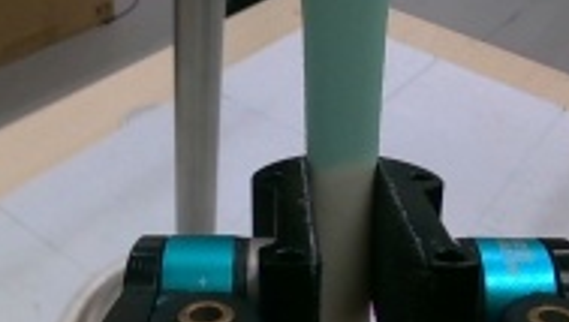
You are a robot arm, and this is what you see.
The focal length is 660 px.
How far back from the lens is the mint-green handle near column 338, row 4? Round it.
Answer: 9 centimetres, roughly.
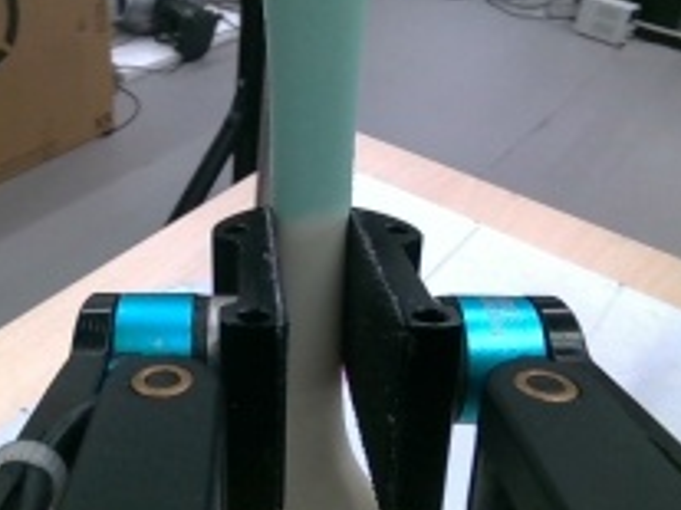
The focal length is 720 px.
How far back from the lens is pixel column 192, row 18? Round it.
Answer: 239 centimetres, roughly.
